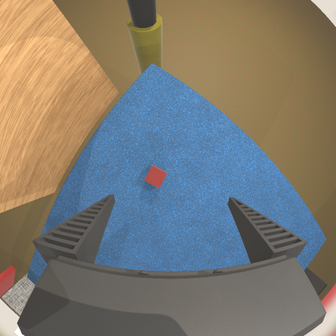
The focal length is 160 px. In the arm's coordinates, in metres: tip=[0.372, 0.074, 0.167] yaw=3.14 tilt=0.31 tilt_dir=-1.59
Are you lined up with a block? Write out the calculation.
Block: at (155, 176)
Spot straight below the gripper: (166, 175)
Error right in the image ≈ -0.022 m
Error up in the image ≈ 0.001 m
Image right, in the arm's axes = (cos(yaw), sin(yaw)) = (cos(3.14), sin(3.14)) = (-1.000, 0.002)
Image up, in the arm's axes = (-sin(yaw), cos(yaw)) = (-0.002, -1.000)
Move = error right × image right + error up × image up = -0.022 × (-1.000, 0.002) + 0.001 × (-0.002, -1.000) = (0.022, -0.001) m
Target = tip + move = (0.372, 0.074) + (0.022, -0.001) = (0.394, 0.073) m
Length of the move = √(0.022² + (-0.001)²) = 0.022 m
Lined up (within 0.02 m)? 0.022 ≥ 0.02, so no
